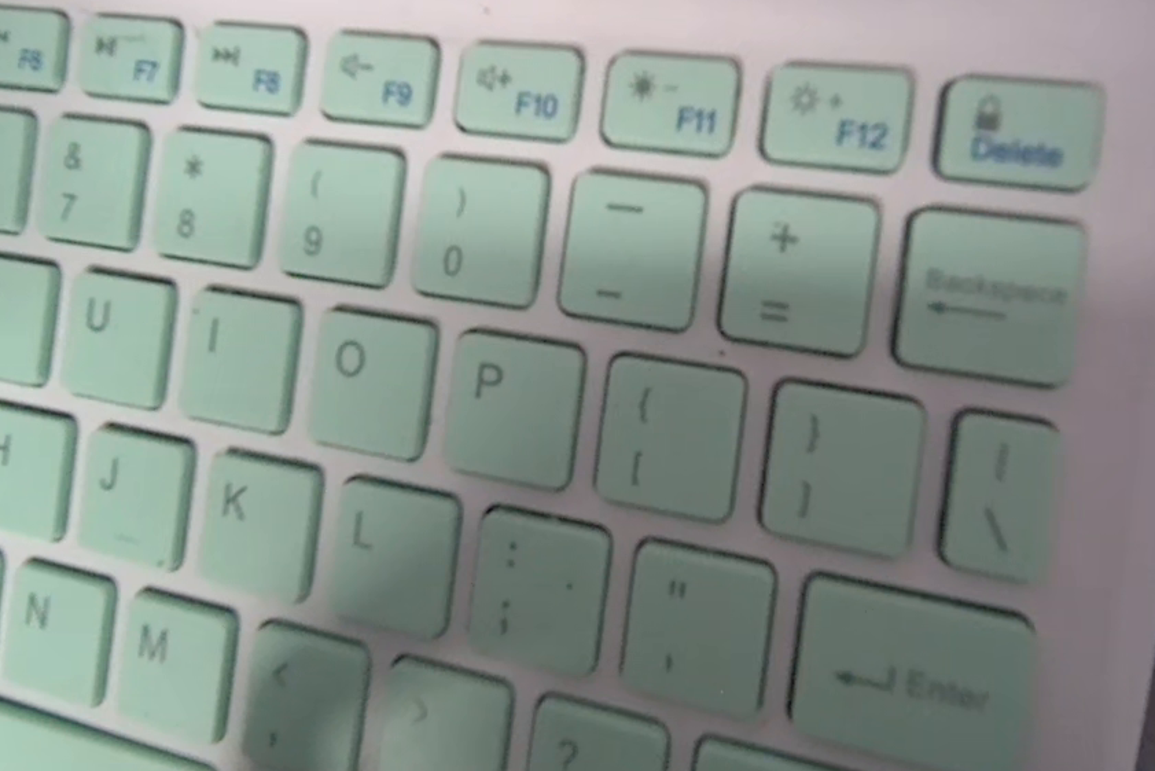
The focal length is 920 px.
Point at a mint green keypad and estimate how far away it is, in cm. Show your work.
Pixel: (482, 198)
Opposite edges: (420, 222), (542, 239)
Span in pixels = √((542 − 420)² + (239 − 222)²) = 123 px
Real span ≈ 1.4 cm
Distance from the camera = focal length × real span ÷ span in pixels = 920 × 1.4 ÷ 123 = 10.5 cm
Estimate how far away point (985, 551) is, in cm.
8.8
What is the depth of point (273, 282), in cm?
10.7
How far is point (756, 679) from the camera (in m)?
0.092
